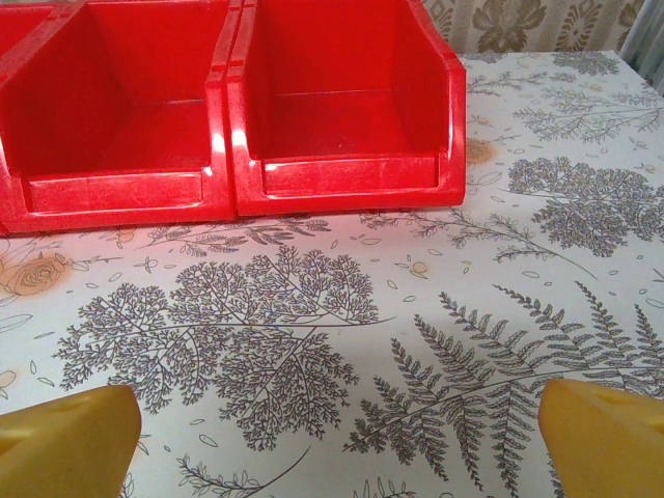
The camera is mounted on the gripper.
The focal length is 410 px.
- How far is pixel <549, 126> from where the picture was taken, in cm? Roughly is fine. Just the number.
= 31
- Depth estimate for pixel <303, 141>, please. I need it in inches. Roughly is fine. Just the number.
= 12
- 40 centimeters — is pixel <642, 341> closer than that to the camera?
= yep
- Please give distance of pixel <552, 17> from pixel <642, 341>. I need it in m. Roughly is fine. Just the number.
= 0.33
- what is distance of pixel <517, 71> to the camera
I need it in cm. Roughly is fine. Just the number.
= 37
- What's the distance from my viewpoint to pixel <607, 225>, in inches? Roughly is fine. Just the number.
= 9
